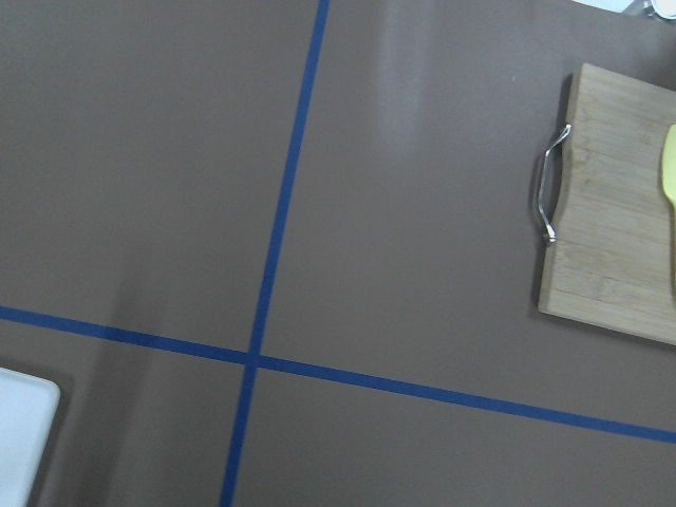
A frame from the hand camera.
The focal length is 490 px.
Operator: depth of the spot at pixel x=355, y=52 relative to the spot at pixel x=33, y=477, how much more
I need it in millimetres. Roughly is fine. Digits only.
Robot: 75
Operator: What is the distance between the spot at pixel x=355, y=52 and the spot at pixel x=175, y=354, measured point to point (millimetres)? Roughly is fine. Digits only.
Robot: 308
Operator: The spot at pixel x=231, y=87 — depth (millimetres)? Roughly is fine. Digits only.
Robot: 430
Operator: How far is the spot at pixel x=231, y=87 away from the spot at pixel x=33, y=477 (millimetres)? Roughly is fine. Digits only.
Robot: 352
